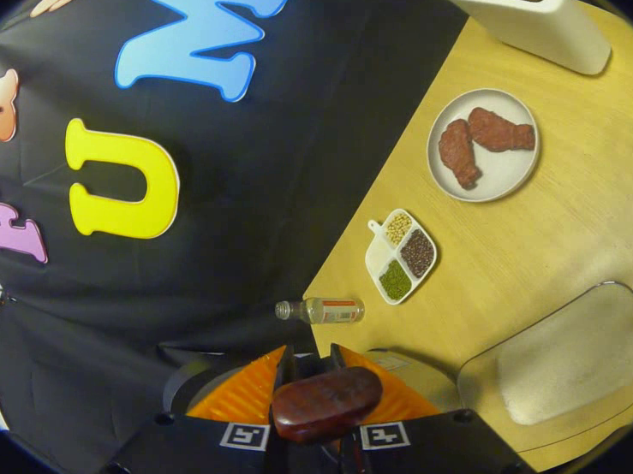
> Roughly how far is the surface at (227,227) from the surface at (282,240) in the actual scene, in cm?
16.1 centimeters
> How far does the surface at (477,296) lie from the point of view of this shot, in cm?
36.2 centimeters
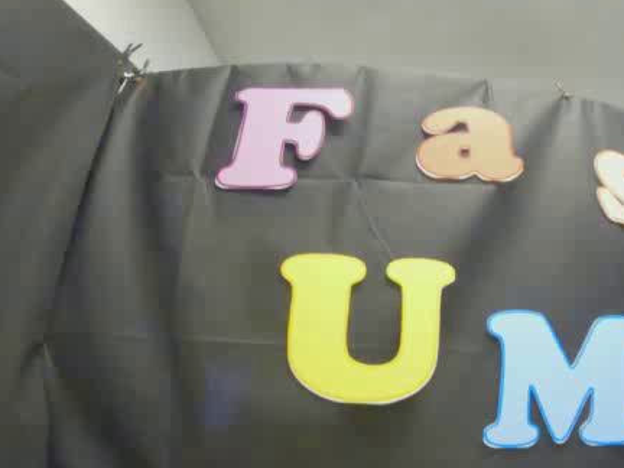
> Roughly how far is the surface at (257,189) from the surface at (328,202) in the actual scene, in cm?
16.8 centimeters
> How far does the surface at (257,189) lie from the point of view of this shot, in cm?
105.3 centimeters
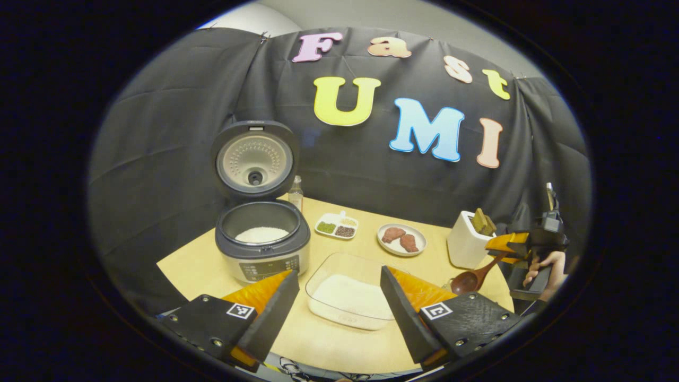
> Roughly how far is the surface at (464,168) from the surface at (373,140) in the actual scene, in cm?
52.6 centimeters
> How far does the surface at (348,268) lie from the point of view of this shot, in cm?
46.2 centimeters
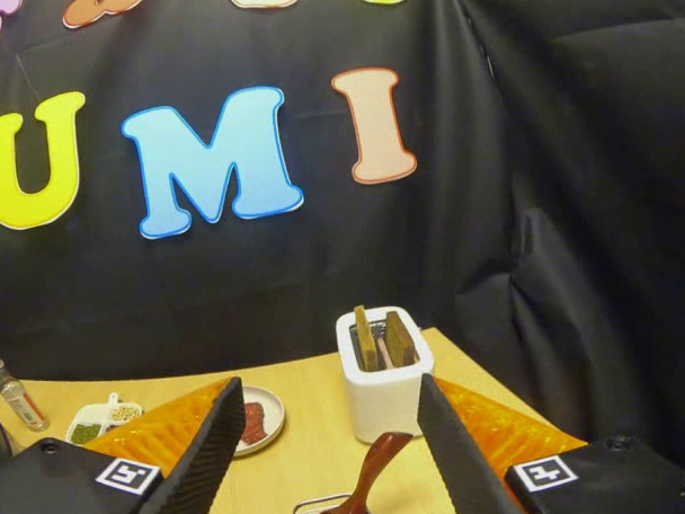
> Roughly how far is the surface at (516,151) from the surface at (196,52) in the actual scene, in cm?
88.0 centimeters
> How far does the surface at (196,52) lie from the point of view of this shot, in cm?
66.4 centimeters
